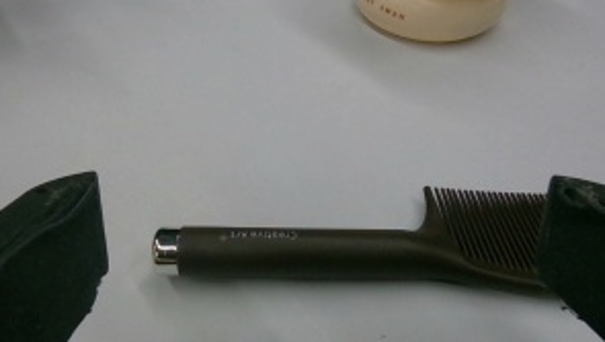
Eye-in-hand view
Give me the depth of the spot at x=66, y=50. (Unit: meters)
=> The spot at x=66, y=50 lies at roughly 0.283 meters from the camera.
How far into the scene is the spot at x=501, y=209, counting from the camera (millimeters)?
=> The distance between the lens and the spot at x=501, y=209 is 195 millimeters.
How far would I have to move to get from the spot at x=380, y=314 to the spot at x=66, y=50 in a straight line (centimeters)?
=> Measured in 3D, the distance from the spot at x=380, y=314 to the spot at x=66, y=50 is 25.4 centimeters.
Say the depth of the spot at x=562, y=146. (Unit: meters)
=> The distance from the camera to the spot at x=562, y=146 is 0.232 meters.
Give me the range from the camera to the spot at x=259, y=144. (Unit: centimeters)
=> The spot at x=259, y=144 appears at a camera distance of 22.9 centimeters.
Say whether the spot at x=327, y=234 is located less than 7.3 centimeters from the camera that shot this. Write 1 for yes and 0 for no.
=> 0
